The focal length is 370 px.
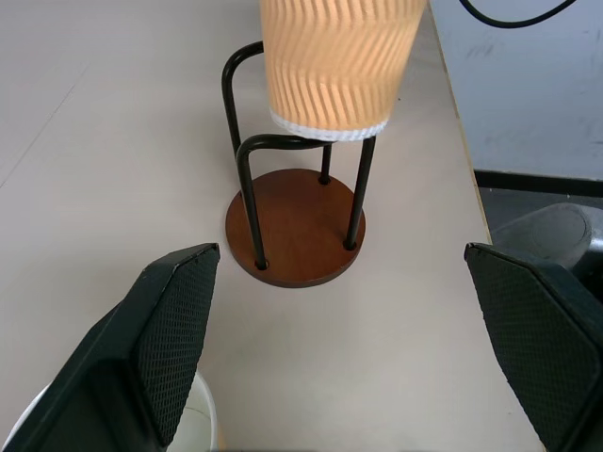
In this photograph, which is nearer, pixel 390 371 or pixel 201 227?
pixel 390 371

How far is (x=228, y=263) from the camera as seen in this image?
268 mm

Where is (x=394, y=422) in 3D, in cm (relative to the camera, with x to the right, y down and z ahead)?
(5.3, 11.2, 21.2)

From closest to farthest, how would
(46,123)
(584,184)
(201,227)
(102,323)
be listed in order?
1. (102,323)
2. (201,227)
3. (46,123)
4. (584,184)

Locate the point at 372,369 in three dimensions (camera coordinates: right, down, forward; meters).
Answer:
(0.043, 0.087, 0.228)

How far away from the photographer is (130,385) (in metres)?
0.060

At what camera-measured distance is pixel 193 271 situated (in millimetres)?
85

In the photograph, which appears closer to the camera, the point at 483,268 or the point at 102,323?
the point at 102,323

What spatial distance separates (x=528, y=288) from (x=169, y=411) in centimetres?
7.4

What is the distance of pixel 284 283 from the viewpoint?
0.834ft

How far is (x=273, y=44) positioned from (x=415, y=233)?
0.184 meters

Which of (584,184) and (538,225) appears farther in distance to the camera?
(584,184)

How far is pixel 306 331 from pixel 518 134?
2.969 ft

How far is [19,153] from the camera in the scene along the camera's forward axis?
1.085 ft

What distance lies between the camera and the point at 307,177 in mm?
303

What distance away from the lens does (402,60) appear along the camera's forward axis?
0.498 ft

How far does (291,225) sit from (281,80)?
13.6cm

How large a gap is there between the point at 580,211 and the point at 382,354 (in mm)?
288

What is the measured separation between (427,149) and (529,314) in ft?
0.925

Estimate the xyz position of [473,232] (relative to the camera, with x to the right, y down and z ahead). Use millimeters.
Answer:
(131, 3, 283)

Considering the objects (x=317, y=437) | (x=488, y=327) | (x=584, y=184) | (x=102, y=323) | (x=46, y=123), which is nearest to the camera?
(x=102, y=323)

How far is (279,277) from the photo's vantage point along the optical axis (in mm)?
253

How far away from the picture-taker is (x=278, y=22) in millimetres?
137
